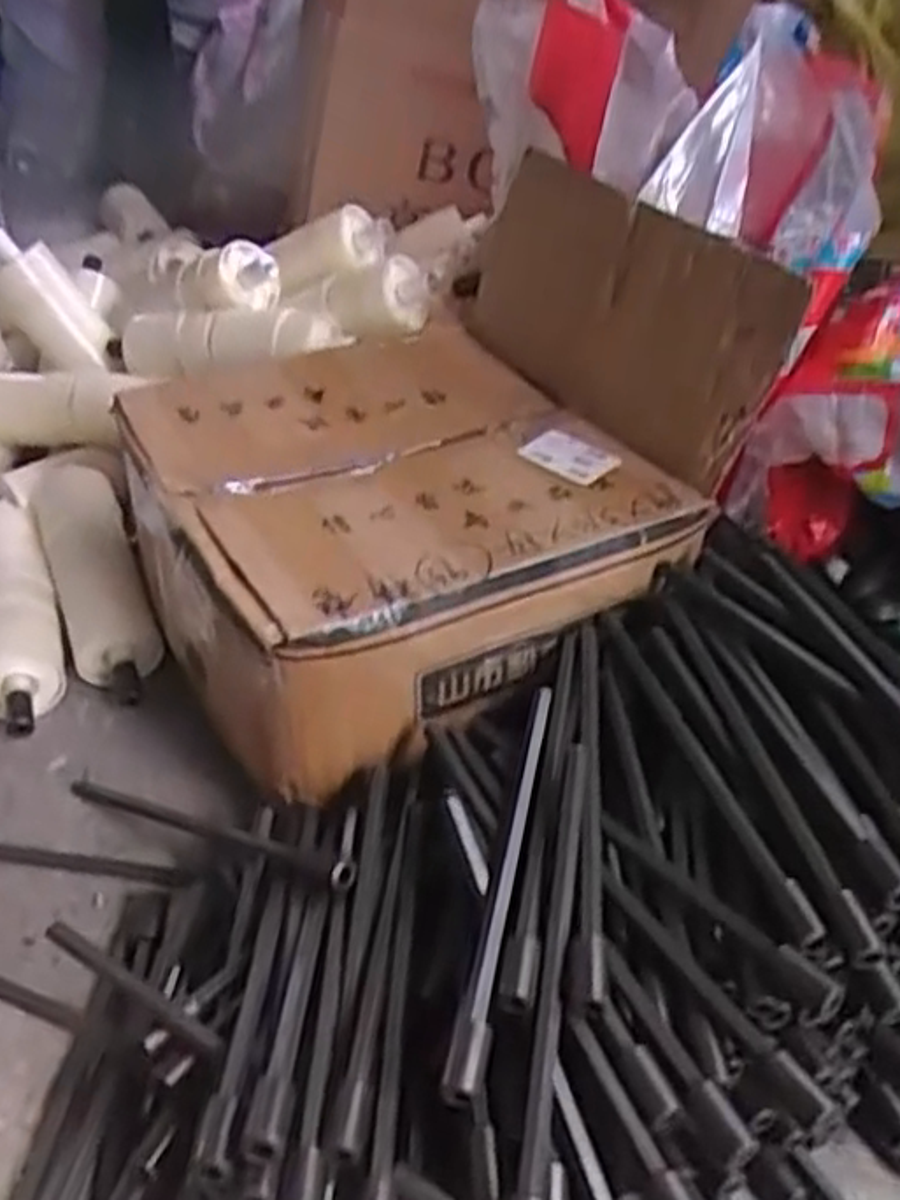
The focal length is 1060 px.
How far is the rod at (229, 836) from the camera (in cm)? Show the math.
Edges: (74, 793), (355, 879)
True size ≈ 17.2 cm
Size in pixels = √((355 − 74)² + (879 − 793)²) = 294 px
Distance from the camera = focal length × true size ÷ size in pixels = 1060 × 17.2 ÷ 294 = 62.0 cm
